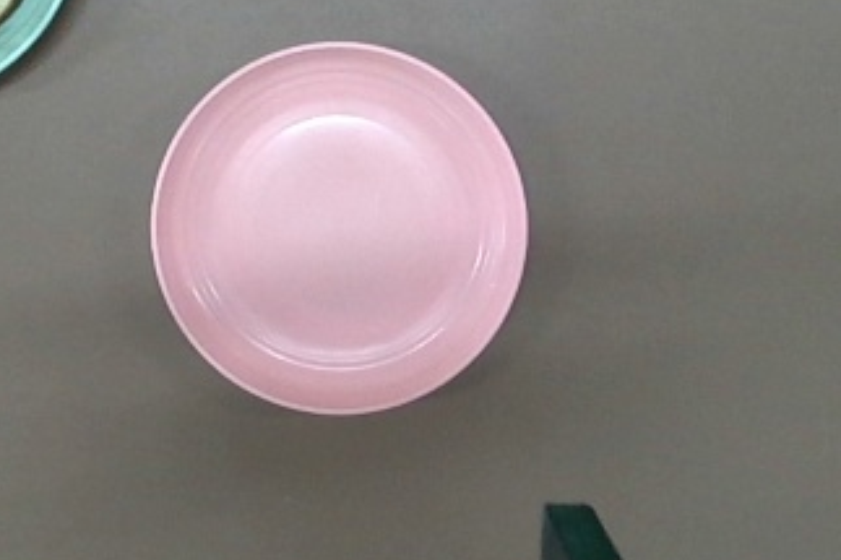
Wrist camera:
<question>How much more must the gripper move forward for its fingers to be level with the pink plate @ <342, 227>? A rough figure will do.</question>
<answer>Roughly 39 cm.</answer>
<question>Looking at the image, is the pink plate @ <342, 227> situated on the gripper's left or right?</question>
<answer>Right, I think.</answer>
